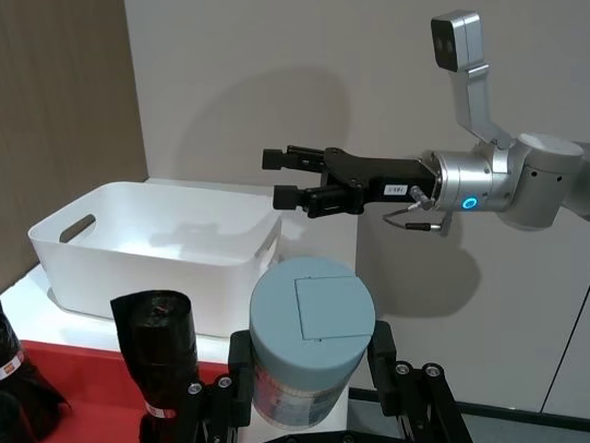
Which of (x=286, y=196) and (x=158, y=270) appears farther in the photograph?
(x=158, y=270)

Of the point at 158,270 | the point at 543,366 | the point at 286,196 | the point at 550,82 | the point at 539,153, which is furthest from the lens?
the point at 543,366

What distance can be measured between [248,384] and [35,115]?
0.651 m

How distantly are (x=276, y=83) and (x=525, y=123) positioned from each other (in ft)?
1.696

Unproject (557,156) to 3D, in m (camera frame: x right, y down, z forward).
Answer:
(0.226, -0.056, 0.366)

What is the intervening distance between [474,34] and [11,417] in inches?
15.75

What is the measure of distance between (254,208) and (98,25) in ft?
1.516

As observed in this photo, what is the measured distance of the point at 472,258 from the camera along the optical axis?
102.6cm

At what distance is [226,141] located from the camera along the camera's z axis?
3.127 feet

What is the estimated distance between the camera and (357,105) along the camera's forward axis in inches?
34.93

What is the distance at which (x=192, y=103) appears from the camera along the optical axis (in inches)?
36.37

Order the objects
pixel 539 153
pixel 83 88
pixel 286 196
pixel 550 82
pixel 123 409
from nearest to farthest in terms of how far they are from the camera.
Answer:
pixel 286 196 → pixel 539 153 → pixel 123 409 → pixel 83 88 → pixel 550 82

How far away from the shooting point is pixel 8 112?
0.590 metres

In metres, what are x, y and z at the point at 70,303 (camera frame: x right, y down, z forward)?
(-0.295, 0.108, 0.563)

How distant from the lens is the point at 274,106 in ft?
2.977

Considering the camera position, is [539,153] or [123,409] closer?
[539,153]

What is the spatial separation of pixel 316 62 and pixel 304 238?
361 mm

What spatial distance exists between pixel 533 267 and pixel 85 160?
100.3cm

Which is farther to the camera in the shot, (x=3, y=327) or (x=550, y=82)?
(x=550, y=82)

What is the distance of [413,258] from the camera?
1044mm

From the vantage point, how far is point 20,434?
0.253 meters

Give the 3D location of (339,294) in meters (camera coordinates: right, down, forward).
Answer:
(0.018, 0.029, 0.172)

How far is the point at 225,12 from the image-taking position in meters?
0.836
